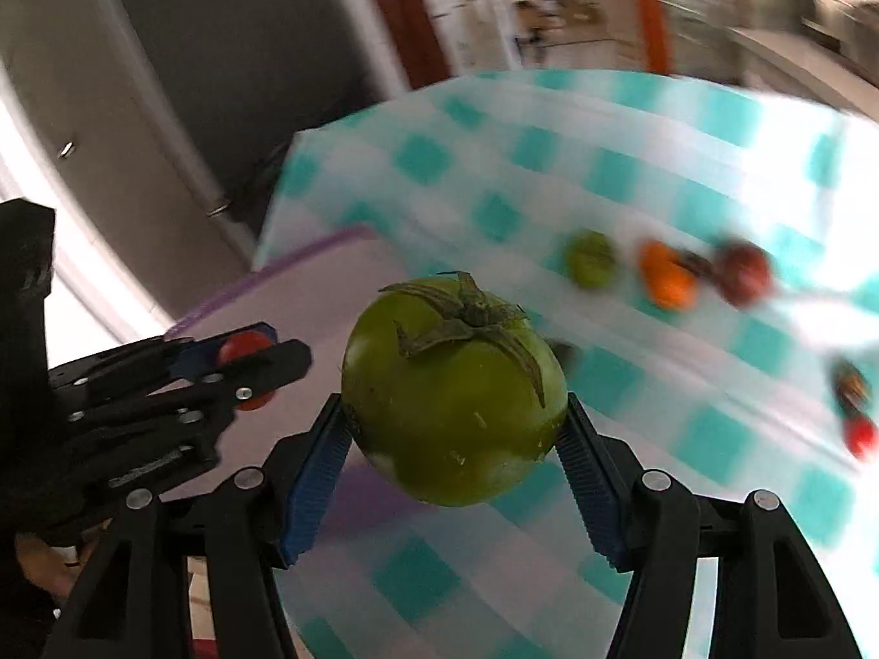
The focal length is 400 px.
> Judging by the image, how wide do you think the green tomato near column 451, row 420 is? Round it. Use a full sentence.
The width across the green tomato near column 451, row 420 works out to 6cm.
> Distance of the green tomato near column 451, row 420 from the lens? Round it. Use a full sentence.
The camera sees the green tomato near column 451, row 420 at a depth of 9cm.
